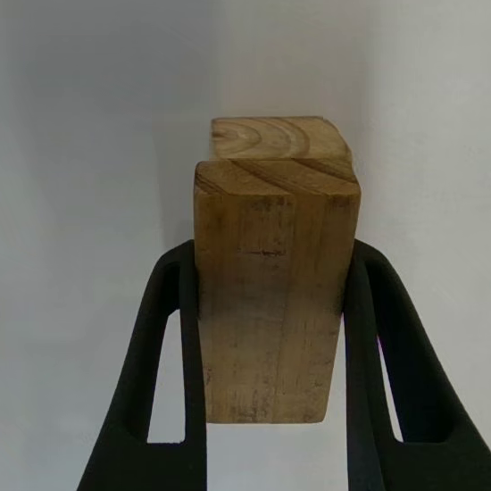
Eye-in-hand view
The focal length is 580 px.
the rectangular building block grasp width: 3 centimeters
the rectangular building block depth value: 12 centimeters
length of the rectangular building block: 7 centimeters
